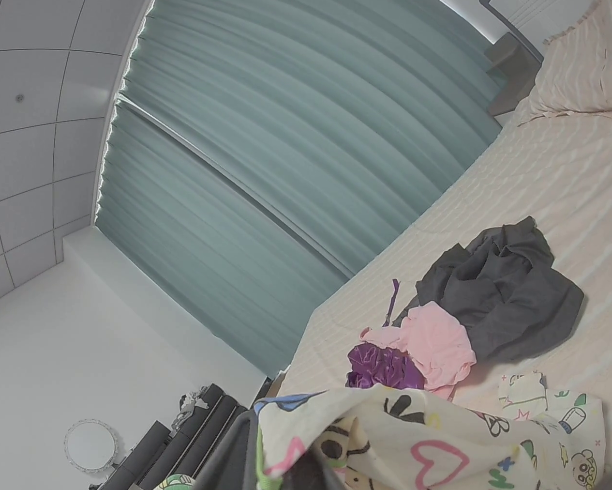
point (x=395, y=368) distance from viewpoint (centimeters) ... 47.9
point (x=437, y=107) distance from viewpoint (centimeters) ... 131.2
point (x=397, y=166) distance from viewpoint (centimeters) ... 148.8
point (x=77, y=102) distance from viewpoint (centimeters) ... 136.6
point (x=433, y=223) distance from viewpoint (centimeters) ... 102.8
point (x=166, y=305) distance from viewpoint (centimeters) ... 230.5
